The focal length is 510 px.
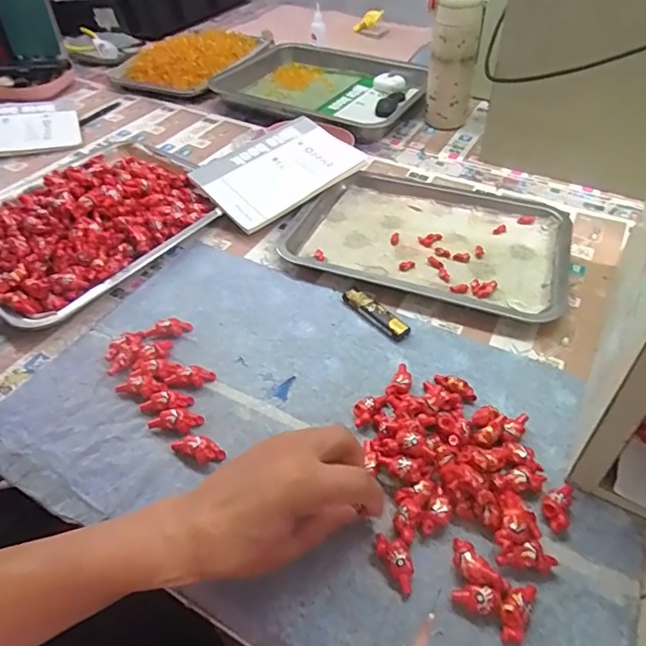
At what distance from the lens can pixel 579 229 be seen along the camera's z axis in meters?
0.610

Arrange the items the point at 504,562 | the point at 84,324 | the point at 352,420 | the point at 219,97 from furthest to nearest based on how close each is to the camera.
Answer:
the point at 219,97 → the point at 84,324 → the point at 352,420 → the point at 504,562

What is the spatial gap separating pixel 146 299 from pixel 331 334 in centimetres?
20.3

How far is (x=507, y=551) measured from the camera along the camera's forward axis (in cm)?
35.3

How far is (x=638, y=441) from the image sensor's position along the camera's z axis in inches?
15.56

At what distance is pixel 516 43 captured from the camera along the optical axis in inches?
23.15

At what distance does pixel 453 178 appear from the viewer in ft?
2.285

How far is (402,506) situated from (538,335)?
22.8 centimetres

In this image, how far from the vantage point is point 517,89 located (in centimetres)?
63.1

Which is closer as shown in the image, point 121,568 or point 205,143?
point 121,568

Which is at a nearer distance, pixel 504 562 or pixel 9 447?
pixel 504 562

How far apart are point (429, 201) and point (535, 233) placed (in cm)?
13.7

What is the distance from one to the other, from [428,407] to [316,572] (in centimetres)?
14.3

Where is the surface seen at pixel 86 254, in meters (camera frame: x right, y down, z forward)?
(-0.254, -0.076, 0.545)

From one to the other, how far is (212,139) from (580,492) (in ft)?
2.276

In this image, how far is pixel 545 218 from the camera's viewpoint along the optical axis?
0.606 m

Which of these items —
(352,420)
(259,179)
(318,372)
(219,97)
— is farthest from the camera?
(219,97)

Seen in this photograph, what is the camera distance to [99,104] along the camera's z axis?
89.3 centimetres

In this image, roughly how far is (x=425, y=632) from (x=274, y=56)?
98.7 cm

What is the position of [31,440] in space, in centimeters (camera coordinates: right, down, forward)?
(-23.9, 9.4, 43.0)

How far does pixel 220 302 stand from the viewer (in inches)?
21.14

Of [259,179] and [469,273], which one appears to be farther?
[259,179]

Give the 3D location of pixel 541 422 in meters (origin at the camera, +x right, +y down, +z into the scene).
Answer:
(0.183, 0.081, 0.432)
